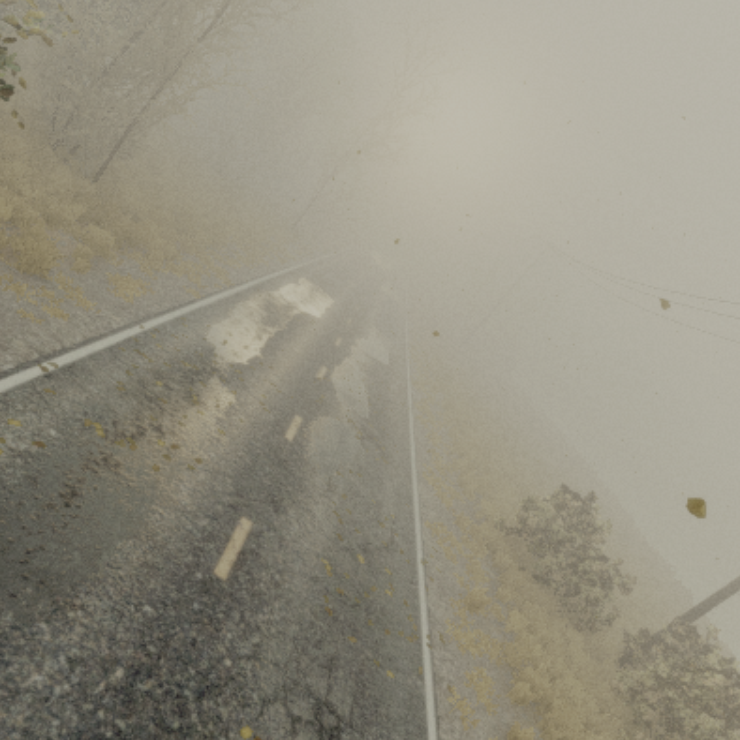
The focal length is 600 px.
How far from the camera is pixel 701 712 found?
11.2 m

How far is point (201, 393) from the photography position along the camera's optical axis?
1156 cm

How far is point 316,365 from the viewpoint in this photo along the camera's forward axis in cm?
1820

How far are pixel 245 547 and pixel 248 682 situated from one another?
2.19m

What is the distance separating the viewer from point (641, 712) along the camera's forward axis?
12.2 metres

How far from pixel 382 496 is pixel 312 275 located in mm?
19942

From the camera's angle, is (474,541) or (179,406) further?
(474,541)

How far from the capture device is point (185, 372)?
11862 mm

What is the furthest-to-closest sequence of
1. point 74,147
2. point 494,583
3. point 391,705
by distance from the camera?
1. point 74,147
2. point 494,583
3. point 391,705

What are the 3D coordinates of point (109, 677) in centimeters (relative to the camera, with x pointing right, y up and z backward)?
(-234, -280, -547)

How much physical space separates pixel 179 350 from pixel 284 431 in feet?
8.80

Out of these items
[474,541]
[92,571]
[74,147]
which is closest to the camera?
[92,571]

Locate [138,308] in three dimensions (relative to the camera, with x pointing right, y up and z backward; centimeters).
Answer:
(-497, 128, -1344)

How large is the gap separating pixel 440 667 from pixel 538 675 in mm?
2567

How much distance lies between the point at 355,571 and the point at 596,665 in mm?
7882

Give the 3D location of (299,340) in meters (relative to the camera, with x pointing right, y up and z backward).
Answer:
(-2.16, 0.87, -19.20)

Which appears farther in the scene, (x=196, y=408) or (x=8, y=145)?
(x=8, y=145)

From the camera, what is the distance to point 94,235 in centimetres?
1462

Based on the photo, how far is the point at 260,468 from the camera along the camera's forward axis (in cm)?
1056

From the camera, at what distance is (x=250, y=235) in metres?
28.2

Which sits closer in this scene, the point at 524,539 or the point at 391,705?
the point at 391,705
